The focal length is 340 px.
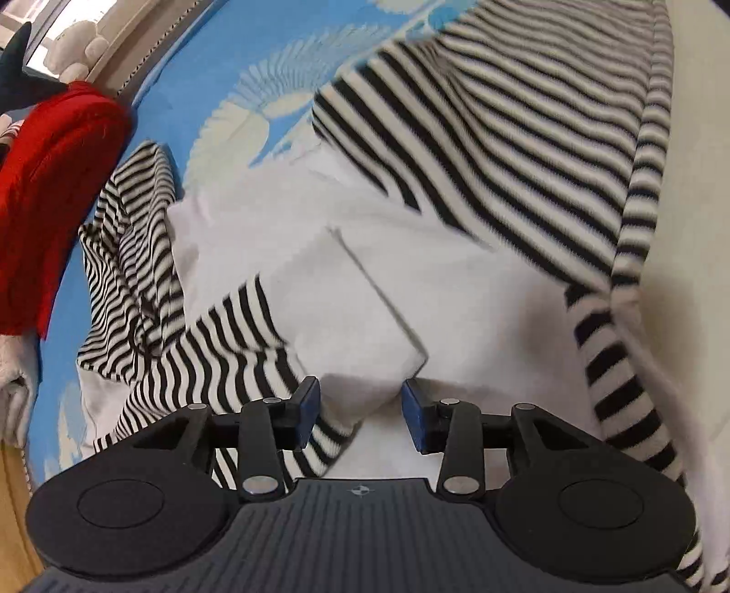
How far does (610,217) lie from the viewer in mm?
132

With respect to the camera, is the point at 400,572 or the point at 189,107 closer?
the point at 400,572

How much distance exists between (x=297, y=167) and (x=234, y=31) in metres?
0.419

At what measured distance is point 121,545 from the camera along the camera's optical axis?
3.4cm

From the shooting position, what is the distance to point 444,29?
0.189m

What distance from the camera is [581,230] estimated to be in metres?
0.137

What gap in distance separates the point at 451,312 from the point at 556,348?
52 mm

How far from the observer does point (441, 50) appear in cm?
18.6

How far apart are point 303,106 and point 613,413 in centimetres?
30.4

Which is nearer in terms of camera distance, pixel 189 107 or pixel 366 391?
pixel 366 391

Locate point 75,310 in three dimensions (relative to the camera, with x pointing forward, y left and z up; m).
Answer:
(0.458, 0.520, -0.006)

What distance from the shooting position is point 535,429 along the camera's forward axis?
76 millimetres

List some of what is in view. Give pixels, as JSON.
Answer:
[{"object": "folded red blanket", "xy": [49, 192]}]

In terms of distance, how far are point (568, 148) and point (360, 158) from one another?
118mm

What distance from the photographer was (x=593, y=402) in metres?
0.115

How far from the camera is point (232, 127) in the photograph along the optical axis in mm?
302

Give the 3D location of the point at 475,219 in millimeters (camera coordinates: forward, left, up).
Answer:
(157, -55, 42)

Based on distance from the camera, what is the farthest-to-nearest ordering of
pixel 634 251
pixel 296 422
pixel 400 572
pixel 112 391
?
pixel 112 391 → pixel 634 251 → pixel 296 422 → pixel 400 572
